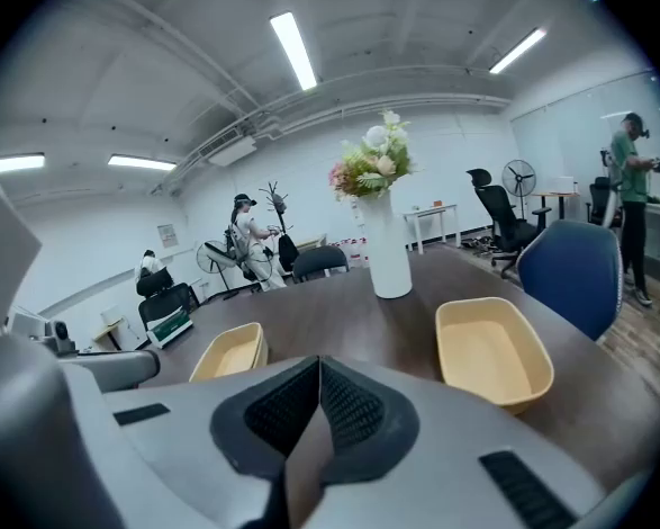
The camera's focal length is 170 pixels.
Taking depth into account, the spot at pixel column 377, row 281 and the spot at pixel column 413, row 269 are 0.17 m apart.
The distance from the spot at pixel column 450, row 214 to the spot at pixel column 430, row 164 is 0.99 m.
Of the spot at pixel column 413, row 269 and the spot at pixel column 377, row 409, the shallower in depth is the spot at pixel column 377, row 409.
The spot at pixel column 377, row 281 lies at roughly 0.39 m from the camera.
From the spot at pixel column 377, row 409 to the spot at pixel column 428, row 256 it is 0.59 m.
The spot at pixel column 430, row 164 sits 2.67 m from the camera.
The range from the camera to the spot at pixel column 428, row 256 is 0.55 m.
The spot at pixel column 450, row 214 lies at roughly 2.80 m from the camera.
